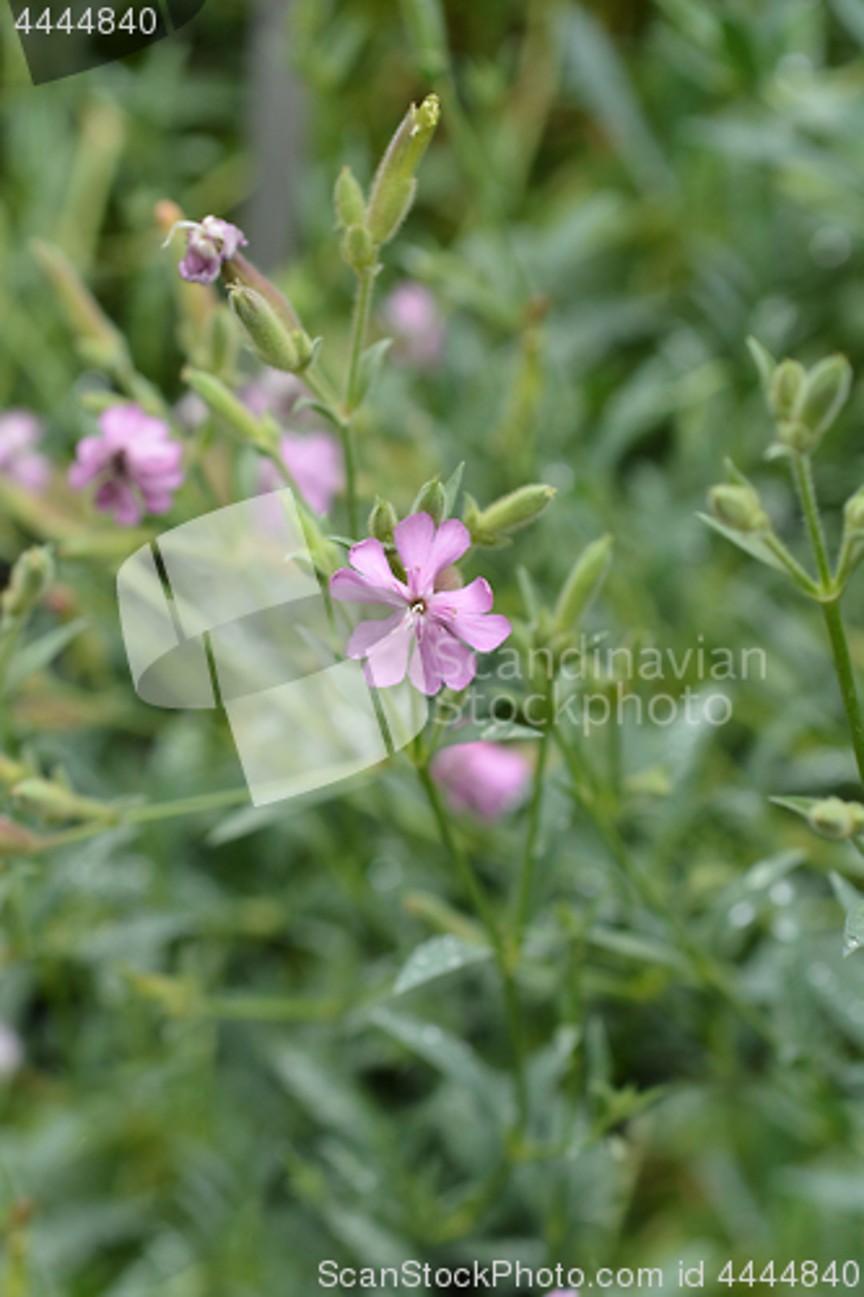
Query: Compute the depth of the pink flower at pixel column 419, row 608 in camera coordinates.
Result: Roughly 23.6 cm.
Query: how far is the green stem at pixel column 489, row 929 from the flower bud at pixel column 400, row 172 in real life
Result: 11.1 cm or so.
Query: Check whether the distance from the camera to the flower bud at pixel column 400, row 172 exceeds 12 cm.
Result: Yes
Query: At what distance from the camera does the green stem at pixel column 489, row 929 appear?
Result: Looks like 27.6 cm.
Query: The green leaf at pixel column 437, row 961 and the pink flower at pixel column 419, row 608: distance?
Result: That's roughly 6.0 cm.
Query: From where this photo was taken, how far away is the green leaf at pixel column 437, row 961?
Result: It's 26.8 cm away.
